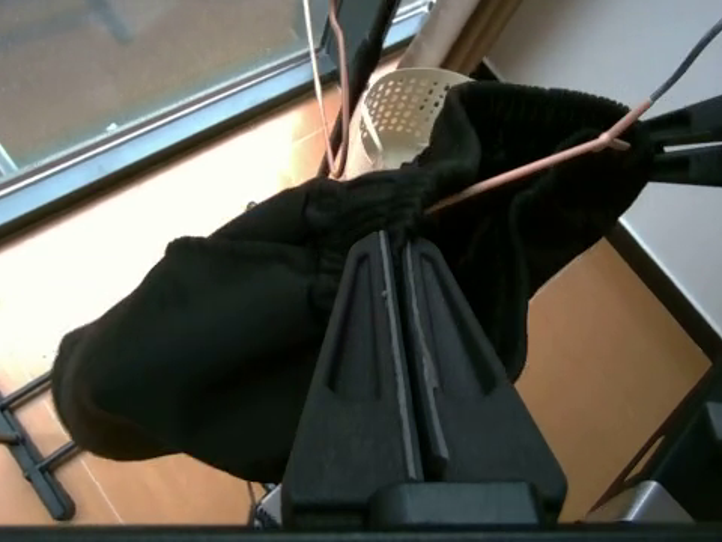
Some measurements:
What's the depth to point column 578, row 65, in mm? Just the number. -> 1529
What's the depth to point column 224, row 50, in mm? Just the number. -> 1401
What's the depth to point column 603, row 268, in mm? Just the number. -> 1670
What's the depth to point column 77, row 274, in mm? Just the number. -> 1287
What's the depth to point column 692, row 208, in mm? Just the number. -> 1445
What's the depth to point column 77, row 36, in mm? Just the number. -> 1051
